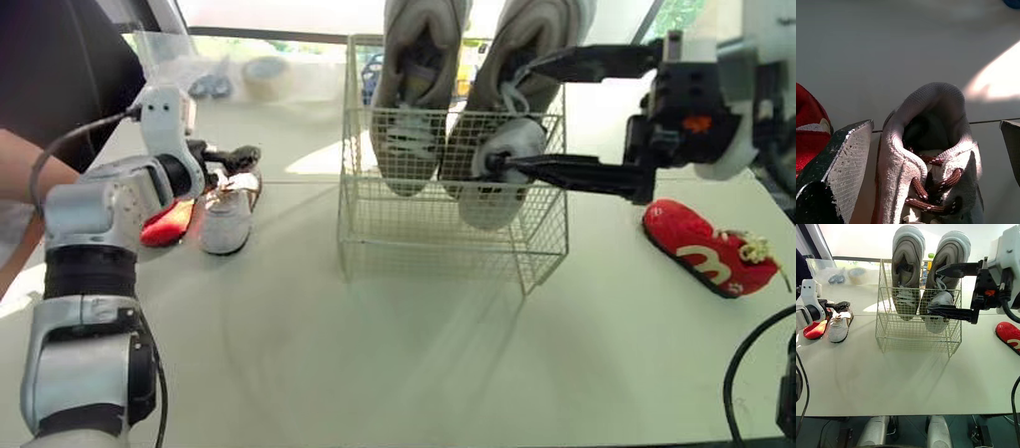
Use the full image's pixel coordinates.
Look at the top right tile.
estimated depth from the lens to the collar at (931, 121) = 0.127m
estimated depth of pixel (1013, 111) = 0.204m
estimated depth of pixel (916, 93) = 0.115m
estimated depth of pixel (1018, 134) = 0.082m
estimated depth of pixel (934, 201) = 0.088m
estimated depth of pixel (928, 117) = 0.127m
